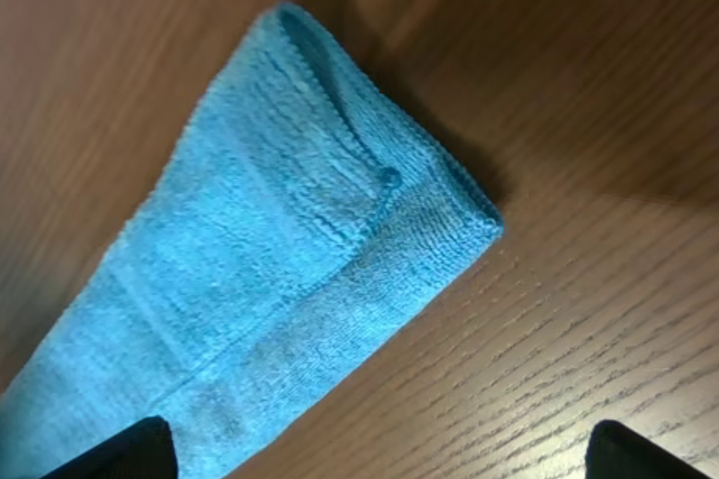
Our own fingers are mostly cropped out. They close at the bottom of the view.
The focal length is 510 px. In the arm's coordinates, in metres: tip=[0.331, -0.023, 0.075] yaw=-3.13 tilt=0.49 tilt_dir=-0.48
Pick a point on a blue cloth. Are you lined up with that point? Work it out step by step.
Blue cloth: pixel (314, 219)
Going straight down, the gripper lands at: (484, 328)
Gap right in the image ≈ -0.049 m
Gap up in the image ≈ 0.037 m
Image right, in the arm's axes = (cos(yaw), sin(yaw)) = (cos(-3.13), sin(-3.13)) = (-1.000, -0.012)
Image up, in the arm's axes = (-sin(yaw), cos(yaw)) = (0.012, -1.000)
Move = gap right × image right + gap up × image up = -0.049 × (-1.000, -0.012) + 0.037 × (0.012, -1.000) = (0.049, -0.036) m
Goal = tip + move = (0.331, -0.023) + (0.049, -0.036) = (0.380, -0.059) m
Length of the move = √(0.049² + (-0.036)²) = 0.061 m
Lined up (within 0.02 m)? 0.061 ≥ 0.02, so no
